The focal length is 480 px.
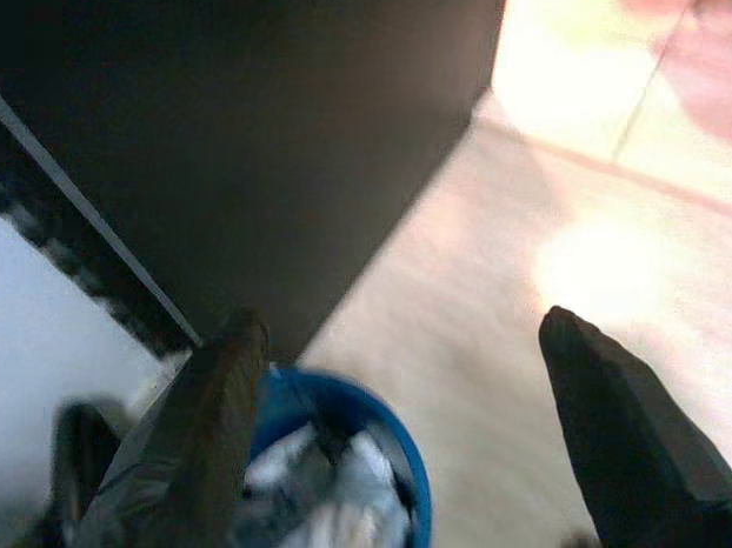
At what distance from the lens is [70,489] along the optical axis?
0.54m

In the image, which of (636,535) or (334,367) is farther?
(334,367)

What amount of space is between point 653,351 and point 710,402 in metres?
0.10

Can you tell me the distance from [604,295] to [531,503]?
1.261 ft

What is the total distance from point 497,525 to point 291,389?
356 mm

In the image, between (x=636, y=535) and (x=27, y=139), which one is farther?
(x=27, y=139)

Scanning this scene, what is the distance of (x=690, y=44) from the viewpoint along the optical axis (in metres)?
1.23

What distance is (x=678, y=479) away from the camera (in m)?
0.06

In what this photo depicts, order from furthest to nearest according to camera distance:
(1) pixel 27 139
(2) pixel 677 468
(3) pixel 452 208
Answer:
(3) pixel 452 208, (1) pixel 27 139, (2) pixel 677 468

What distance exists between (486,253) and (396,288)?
0.19 m

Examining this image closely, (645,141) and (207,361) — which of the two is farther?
(645,141)

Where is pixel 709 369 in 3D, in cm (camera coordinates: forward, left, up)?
(75.3, -54.6, -15.3)

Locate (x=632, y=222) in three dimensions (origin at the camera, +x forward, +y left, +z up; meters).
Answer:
(0.928, -0.521, 0.100)

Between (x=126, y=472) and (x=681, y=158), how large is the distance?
1.22 meters

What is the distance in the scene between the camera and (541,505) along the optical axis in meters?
0.67

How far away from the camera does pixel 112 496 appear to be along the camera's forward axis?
61 mm

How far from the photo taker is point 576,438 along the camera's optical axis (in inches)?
3.47

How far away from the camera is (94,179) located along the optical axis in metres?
0.35

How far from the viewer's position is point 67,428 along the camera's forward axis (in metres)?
0.58

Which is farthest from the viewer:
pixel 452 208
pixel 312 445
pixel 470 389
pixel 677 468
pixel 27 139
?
pixel 452 208

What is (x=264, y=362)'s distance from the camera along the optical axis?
10.6 cm

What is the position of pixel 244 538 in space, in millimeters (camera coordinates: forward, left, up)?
(510, 132, -285)

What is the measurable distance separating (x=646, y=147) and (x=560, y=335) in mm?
1141
